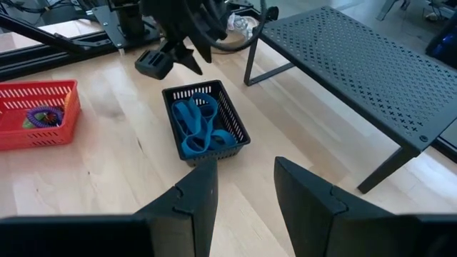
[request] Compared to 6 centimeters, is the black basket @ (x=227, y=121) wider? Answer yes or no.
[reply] Yes.
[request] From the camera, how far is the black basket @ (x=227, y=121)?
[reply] Depth: 42.5 centimeters.
